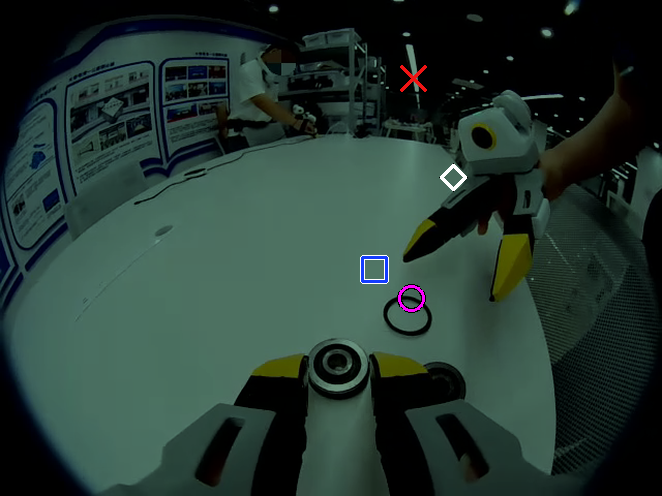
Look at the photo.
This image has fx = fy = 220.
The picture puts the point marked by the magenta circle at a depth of 200 mm.
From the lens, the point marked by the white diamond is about 581 mm away.
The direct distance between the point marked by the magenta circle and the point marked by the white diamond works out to 557 mm.
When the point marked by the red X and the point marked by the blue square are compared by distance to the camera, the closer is the point marked by the blue square.
